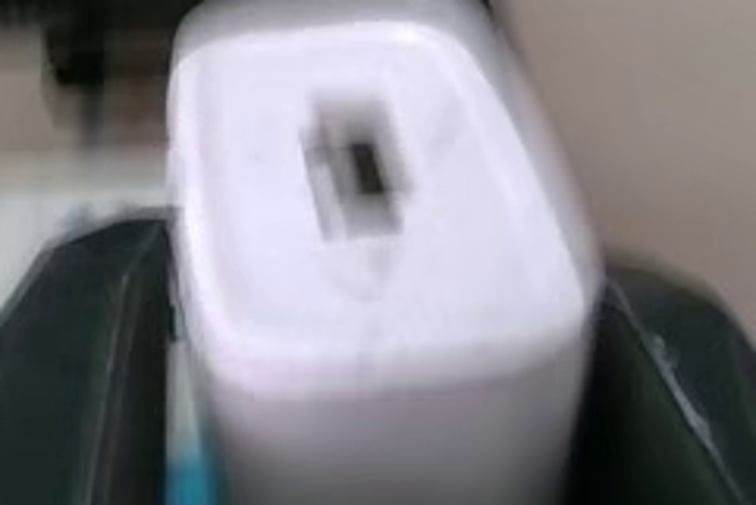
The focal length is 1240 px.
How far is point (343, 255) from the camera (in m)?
0.077
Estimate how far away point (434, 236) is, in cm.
7.8
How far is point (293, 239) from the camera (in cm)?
7.8
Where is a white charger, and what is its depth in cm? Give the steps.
Location: (390, 274)
Edge pixels: (206, 441), (575, 412)
Apparent span = √((575 − 206)² + (441 − 412)²) = 370 px
True span ≈ 2.3 cm
Depth = focal length × true span / apparent span = 1240 × 2.3 / 370 = 7.7 cm
